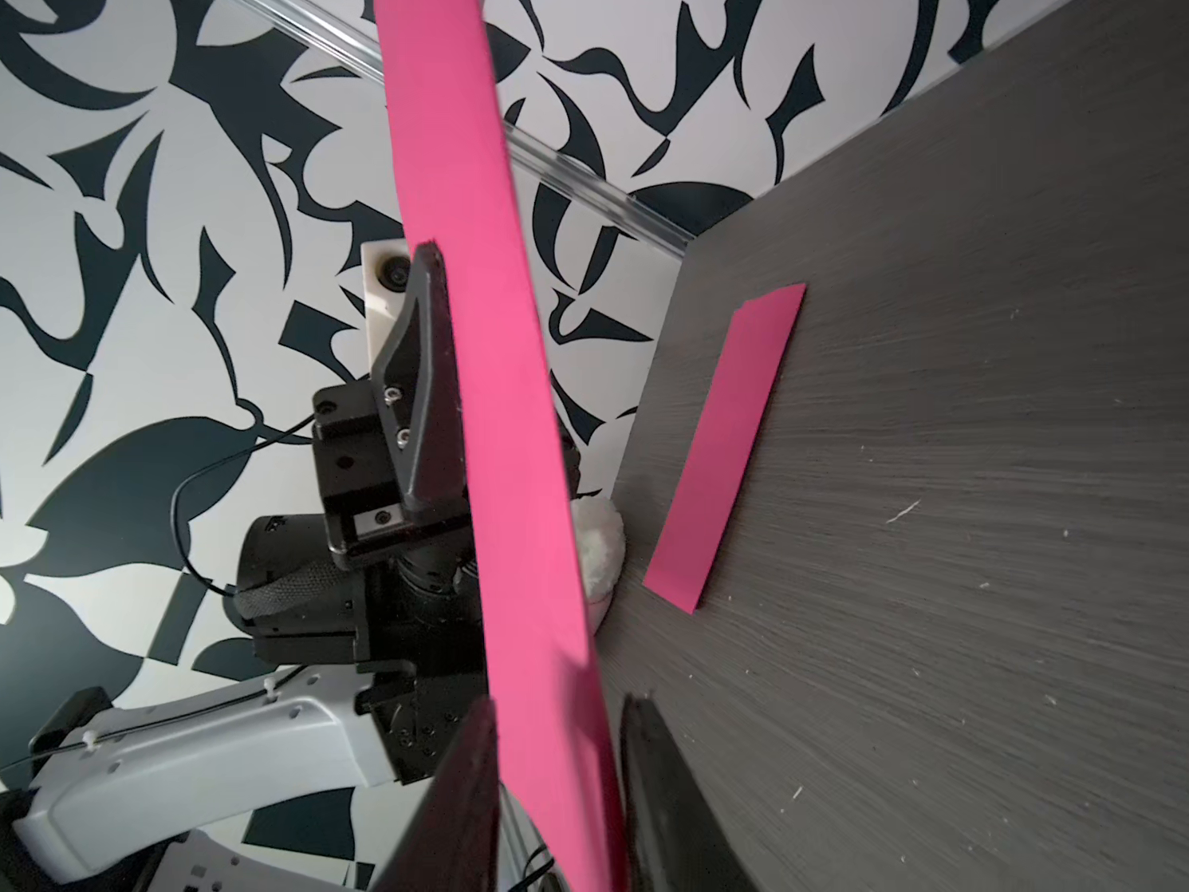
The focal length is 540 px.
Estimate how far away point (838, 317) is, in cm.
45.0
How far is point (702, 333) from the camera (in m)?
0.663
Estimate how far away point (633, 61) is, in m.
0.563
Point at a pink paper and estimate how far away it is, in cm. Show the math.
Position in the image: (764, 318)
Edge pixels: (669, 601), (773, 291)
Size in pixels = sqrt((773 - 669)^2 + (601 - 291)^2) = 327 px
Real size: about 30.9 cm
Depth = focal length * real size / size in pixels = 540 * 30.9 / 327 = 51.0 cm
